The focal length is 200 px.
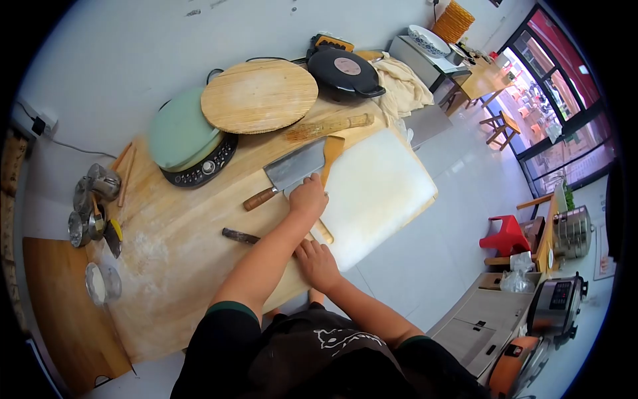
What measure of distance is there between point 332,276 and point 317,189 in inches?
8.25

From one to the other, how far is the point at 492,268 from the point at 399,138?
1677 mm

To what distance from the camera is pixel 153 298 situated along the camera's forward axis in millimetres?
470

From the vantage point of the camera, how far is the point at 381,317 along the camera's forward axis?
356 mm

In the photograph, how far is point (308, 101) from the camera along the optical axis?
52.7 centimetres

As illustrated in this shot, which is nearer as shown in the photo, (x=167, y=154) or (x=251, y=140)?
(x=167, y=154)

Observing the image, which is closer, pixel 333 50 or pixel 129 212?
pixel 129 212

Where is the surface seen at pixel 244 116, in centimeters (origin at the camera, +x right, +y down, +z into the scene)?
(-17.8, -25.1, 49.4)

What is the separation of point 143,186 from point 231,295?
57.9 centimetres

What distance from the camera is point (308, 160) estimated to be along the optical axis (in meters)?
0.61

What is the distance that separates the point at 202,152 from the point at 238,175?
5.39 inches

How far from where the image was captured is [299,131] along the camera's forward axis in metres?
0.61

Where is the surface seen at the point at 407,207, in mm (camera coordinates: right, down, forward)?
(299, -4, 580)

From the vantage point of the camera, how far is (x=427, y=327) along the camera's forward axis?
4.113 feet

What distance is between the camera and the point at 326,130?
61.9 centimetres

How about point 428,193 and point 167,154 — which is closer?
point 167,154

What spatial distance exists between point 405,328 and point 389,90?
826mm

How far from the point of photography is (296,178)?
22.87 inches

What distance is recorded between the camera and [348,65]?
23.95 inches

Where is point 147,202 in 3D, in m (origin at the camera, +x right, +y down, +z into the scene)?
(-0.556, -0.021, 0.534)

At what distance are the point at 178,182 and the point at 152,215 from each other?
0.576 ft
